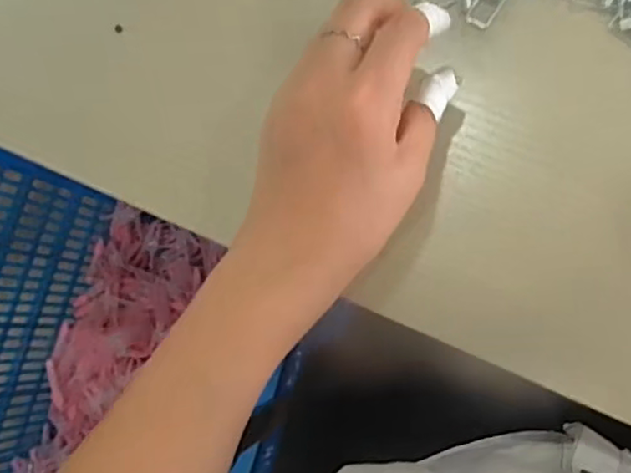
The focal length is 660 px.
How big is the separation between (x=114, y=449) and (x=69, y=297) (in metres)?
0.843

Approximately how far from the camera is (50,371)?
1087 mm

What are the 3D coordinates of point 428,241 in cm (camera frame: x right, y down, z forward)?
(5.9, 0.2, 33.5)

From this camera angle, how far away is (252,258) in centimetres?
29.1

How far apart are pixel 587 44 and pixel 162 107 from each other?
0.302m

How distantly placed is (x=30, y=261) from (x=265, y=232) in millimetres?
815

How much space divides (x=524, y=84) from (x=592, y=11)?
0.051m

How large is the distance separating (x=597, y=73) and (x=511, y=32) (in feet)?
0.164

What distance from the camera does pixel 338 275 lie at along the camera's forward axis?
11.27 inches

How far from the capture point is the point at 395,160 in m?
0.279

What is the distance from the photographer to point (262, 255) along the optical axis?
0.288 metres

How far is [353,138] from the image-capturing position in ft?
0.854

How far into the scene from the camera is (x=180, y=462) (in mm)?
309

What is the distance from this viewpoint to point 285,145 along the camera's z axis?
11.01 inches

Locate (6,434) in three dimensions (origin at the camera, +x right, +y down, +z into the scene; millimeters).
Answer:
(-455, 297, 1051)

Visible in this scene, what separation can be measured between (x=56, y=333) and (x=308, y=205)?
0.930 meters

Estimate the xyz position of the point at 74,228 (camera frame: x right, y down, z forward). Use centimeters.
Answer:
(-36.2, -1.1, 107.2)

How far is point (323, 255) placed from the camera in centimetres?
27.9
